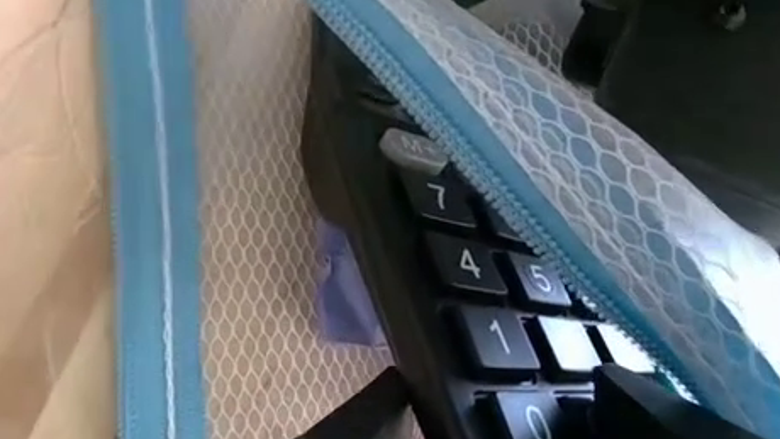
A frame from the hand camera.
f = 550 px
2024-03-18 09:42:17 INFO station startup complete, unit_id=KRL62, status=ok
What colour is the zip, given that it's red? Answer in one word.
Blue
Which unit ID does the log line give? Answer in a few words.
KRL62
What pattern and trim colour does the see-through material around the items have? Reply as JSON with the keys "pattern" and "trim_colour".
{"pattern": "honeycomb mesh", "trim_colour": "blue"}
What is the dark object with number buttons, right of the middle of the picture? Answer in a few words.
A black calculator
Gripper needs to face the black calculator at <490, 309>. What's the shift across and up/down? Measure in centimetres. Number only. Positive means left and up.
(+0, +2)
